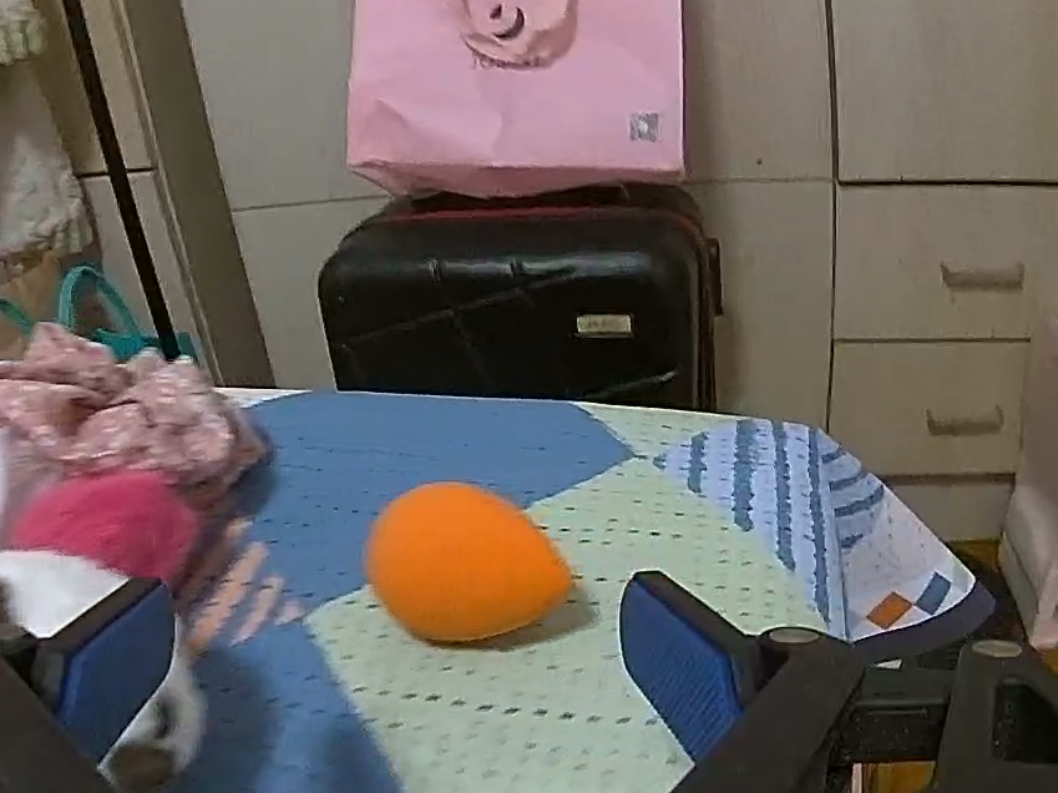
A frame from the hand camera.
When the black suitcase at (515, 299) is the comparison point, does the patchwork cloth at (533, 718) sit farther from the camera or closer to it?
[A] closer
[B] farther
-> [A]
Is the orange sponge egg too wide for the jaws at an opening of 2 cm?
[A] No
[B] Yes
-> [B]
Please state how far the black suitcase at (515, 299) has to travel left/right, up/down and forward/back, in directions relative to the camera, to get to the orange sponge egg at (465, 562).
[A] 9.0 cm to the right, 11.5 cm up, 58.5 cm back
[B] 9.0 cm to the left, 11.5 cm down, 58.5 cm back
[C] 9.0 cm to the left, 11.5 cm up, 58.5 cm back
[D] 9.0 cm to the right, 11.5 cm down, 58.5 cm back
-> [B]
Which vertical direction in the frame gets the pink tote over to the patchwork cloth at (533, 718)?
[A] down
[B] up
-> [A]
